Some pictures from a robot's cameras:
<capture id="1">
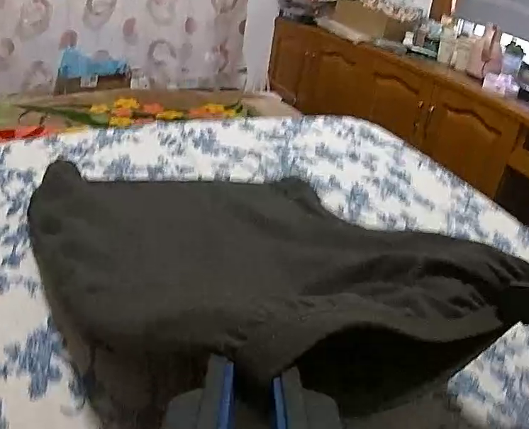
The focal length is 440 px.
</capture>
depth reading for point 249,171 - 0.4 m.
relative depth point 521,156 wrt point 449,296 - 1.0 m.
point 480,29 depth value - 1.7 m.
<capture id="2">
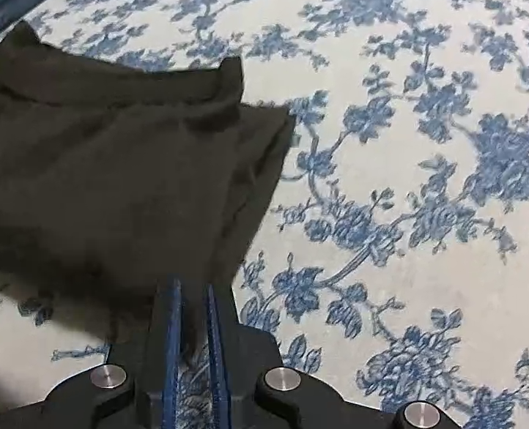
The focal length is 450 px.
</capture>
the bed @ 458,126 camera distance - 0.2 m.
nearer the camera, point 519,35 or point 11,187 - Point 11,187.
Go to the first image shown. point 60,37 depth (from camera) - 1.8 m.
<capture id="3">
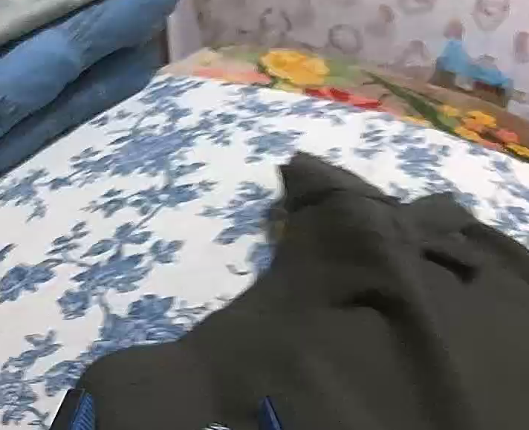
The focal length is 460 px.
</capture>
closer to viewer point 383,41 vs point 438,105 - Point 438,105.
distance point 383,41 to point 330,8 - 0.3 m.
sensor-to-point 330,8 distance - 1.9 m.
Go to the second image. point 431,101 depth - 0.2 m.
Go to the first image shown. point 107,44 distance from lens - 1.9 m.
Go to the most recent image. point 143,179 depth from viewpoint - 0.3 m.
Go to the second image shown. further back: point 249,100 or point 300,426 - Point 249,100.
